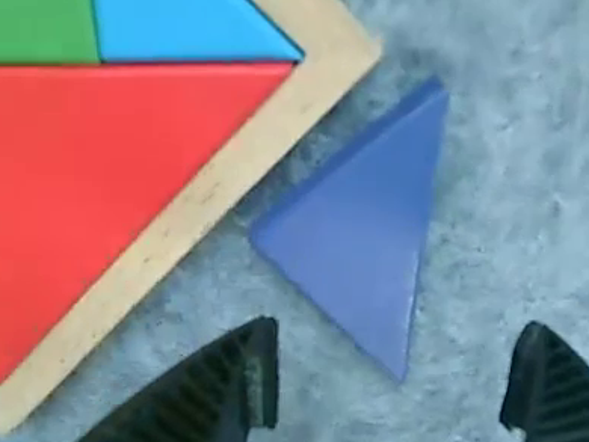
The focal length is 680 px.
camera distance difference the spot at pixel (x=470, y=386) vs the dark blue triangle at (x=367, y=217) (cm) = 3
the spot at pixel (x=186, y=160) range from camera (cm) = 13
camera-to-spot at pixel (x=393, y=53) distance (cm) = 13
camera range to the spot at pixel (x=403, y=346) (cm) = 14
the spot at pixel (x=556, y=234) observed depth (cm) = 14
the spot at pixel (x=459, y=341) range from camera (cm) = 15
